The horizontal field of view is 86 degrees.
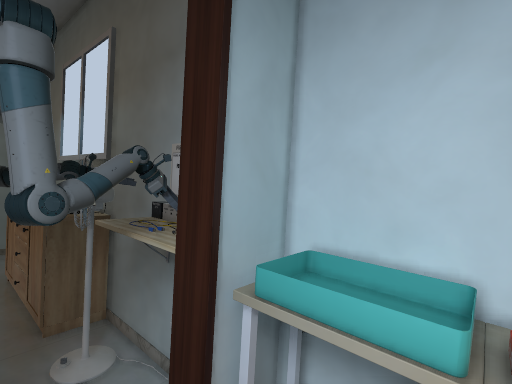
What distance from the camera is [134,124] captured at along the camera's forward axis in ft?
6.153

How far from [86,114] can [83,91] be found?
222 mm

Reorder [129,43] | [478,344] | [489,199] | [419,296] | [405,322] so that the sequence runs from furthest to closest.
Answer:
[129,43] → [419,296] → [489,199] → [478,344] → [405,322]

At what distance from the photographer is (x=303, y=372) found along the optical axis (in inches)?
39.19

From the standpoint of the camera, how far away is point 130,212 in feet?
6.209

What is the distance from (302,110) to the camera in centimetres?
101.6

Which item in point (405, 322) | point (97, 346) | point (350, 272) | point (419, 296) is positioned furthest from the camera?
point (97, 346)

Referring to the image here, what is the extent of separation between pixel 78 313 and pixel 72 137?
5.470 ft

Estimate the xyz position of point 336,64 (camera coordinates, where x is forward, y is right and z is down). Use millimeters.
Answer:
(933, 274, -434)

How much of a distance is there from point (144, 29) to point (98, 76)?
0.751 metres

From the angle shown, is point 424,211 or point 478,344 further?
point 424,211

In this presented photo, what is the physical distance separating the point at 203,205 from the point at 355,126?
545 millimetres

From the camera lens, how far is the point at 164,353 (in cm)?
158.9

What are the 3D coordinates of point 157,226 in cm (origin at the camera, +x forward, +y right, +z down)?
(124.5, -44.8, 15.7)

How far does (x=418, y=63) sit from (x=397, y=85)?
7.3cm

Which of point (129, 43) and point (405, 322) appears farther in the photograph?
point (129, 43)

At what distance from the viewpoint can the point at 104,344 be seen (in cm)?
178.1

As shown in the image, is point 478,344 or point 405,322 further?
point 478,344

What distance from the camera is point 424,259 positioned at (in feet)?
2.481

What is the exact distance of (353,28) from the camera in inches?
35.29

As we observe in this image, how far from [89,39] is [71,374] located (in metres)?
2.600

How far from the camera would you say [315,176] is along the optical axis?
97.7 cm

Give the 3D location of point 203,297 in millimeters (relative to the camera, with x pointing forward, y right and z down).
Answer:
(778, -149, 300)
